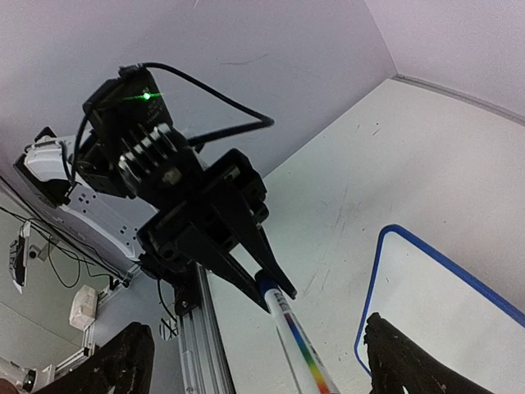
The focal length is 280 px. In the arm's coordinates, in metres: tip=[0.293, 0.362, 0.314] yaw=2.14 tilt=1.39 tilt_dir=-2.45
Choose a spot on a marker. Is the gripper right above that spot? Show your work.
Marker: pixel (320, 382)
Spot straight below the gripper: (281, 349)
Offset right in the image: about 0.018 m
Offset up in the image: about -0.020 m
Image right, in the arm's axes = (cos(yaw), sin(yaw)) = (cos(2.14), sin(2.14)) = (-0.539, 0.842)
Image up, in the arm's axes = (-sin(yaw), cos(yaw)) = (-0.842, -0.539)
Move = offset right * image right + offset up * image up = 0.018 * (-0.539, 0.842) + (-0.020) * (-0.842, -0.539) = (0.007, 0.026) m
Goal = tip + move = (0.293, 0.362) + (0.007, 0.026) = (0.300, 0.388) m
Distance to move = sqrt(0.007^2 + 0.026^2) = 0.027 m
Lined up (within 0.02 m)? 0.027 >= 0.02, so no
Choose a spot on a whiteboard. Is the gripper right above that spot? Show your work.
Whiteboard: pixel (462, 323)
Spot straight below the gripper: (281, 349)
Offset right in the image: about 0.085 m
Offset up in the image: about 0.020 m
Image right, in the arm's axes = (cos(yaw), sin(yaw)) = (cos(2.14), sin(2.14)) = (-0.539, 0.842)
Image up, in the arm's axes = (-sin(yaw), cos(yaw)) = (-0.842, -0.539)
Move = offset right * image right + offset up * image up = 0.085 * (-0.539, 0.842) + 0.020 * (-0.842, -0.539) = (-0.063, 0.061) m
Goal = tip + move = (0.293, 0.362) + (-0.063, 0.061) = (0.230, 0.423) m
Distance to move = sqrt((-0.063)^2 + 0.061^2) = 0.088 m
Lined up (within 0.02 m)? 0.088 >= 0.02, so no
